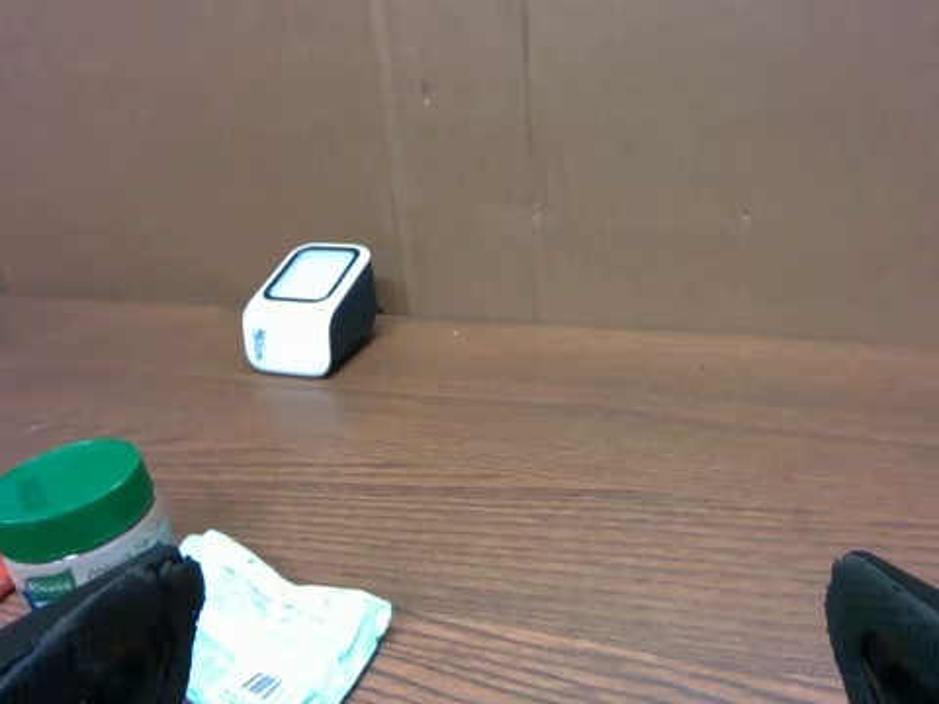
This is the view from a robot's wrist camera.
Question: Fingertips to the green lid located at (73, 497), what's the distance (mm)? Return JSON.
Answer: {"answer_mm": 282}

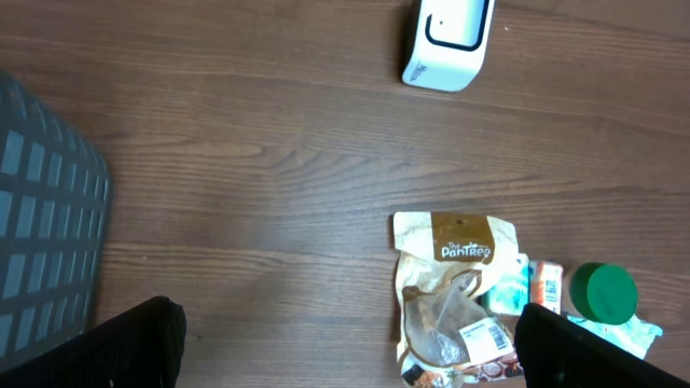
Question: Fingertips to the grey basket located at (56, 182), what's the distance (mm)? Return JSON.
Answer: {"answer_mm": 269}

